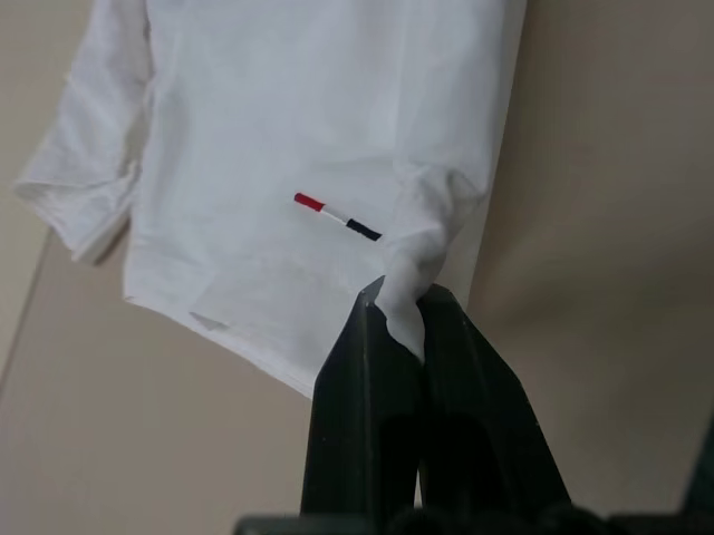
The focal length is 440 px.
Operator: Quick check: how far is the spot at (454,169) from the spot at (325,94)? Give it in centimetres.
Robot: Roughly 9.8 cm in a straight line.
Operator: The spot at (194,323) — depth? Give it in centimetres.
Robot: Depth: 19.9 cm.
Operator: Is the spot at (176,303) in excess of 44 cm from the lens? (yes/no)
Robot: No
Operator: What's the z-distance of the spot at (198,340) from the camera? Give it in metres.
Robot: Somewhere near 0.201 m.
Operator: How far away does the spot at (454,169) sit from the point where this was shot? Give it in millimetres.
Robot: The depth is 97 mm.
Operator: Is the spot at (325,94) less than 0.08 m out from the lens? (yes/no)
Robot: No
